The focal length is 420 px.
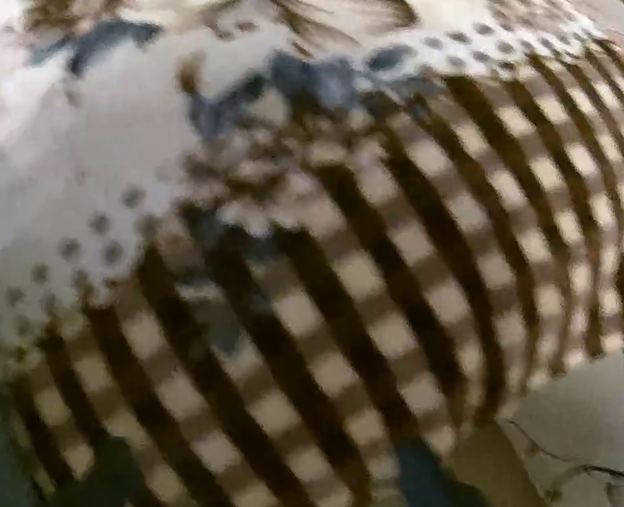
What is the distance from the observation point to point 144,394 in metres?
0.19

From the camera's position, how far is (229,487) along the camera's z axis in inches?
7.05

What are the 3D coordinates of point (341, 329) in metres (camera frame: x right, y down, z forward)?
(0.015, 0.037, 0.200)

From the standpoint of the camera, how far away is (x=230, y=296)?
20.4cm

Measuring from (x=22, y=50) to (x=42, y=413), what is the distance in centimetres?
30.6

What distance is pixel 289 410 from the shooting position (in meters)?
0.19

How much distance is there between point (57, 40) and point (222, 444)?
0.34 m

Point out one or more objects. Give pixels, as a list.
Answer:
- bedspread (338, 252)

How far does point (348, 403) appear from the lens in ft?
0.63

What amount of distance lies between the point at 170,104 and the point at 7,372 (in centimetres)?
19.3

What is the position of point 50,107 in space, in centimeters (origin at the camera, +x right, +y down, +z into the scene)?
(-18.3, -11.7, 24.4)

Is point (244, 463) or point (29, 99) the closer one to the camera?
point (244, 463)

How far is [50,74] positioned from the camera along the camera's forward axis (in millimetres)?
253

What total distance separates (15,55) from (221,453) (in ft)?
1.20

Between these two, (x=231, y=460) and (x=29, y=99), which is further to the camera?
(x=29, y=99)

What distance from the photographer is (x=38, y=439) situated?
178 millimetres

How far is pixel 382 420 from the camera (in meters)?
0.19
